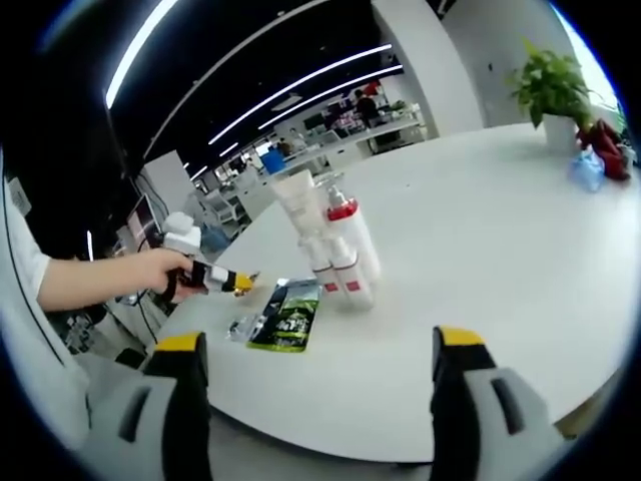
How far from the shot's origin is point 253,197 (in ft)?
9.677

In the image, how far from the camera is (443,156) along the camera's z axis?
24.62 inches

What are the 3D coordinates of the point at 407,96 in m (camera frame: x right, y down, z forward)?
(2.384, -3.832, 4.332)

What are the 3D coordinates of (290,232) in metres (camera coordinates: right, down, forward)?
(-0.083, -0.018, 0.627)

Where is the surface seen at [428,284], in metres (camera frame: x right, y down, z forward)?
(0.147, 0.061, 0.250)

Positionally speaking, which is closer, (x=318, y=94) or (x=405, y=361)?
(x=405, y=361)

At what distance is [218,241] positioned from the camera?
3.420 m

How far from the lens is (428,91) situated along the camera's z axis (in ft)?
5.821

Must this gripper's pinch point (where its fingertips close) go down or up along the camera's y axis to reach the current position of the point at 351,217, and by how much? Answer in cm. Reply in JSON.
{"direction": "up", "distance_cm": 8.1}

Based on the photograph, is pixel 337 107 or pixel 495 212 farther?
pixel 337 107

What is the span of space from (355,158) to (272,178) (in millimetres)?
1173

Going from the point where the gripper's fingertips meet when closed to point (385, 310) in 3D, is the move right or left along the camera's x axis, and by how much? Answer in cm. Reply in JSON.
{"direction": "right", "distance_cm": 7.4}

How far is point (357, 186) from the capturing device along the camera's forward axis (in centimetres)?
72.7

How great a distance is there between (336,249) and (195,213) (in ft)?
13.920

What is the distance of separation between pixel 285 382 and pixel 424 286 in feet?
0.713

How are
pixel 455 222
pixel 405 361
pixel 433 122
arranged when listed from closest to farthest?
pixel 405 361
pixel 455 222
pixel 433 122

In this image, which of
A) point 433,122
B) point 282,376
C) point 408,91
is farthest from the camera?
point 408,91

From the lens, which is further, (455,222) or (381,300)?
(455,222)

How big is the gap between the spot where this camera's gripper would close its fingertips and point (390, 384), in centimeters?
11.4

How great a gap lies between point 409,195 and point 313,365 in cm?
44.2

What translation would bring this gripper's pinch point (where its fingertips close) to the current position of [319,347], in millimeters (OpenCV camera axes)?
(-9, 84, 118)

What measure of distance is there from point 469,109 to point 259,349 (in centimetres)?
298.7

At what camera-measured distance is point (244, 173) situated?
3.086 meters

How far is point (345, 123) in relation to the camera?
14.512 feet

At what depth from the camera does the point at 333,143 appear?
3.110 m

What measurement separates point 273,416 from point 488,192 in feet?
1.771

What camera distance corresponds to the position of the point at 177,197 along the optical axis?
3787 millimetres
